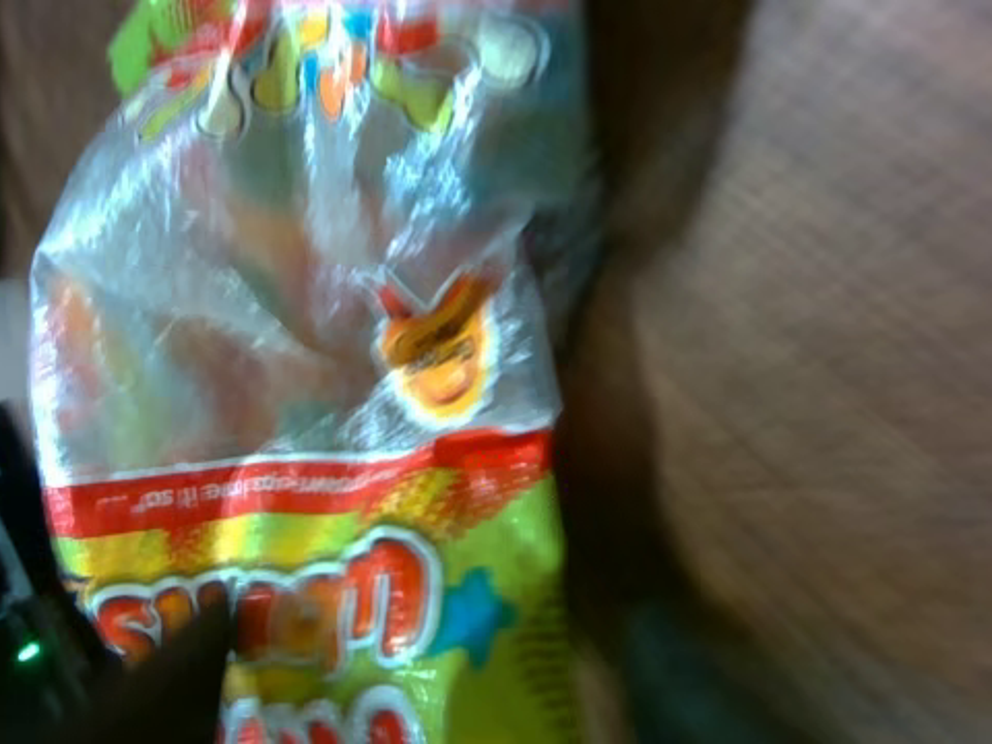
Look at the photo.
Compute the distance along the gripper's forward axis from the finger tips to the gummy-worm bag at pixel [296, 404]. Answer in a sentence.
Along the tool axis, the gummy-worm bag sits beyond the tool tip by 2.3 centimetres.
Looking through the gripper camera, what's the vertical distance between the gripper's aim line and the gummy-worm bag? Answer in a sentence.
To bring the jaws onto the gummy-worm bag vertically in the wrist view, the gripper should travel 2.2 centimetres up.
To center the gripper on the gummy-worm bag, go left or right? Answer in a sentence.
To grasp the gummy-worm bag, the jaws have to slide left.
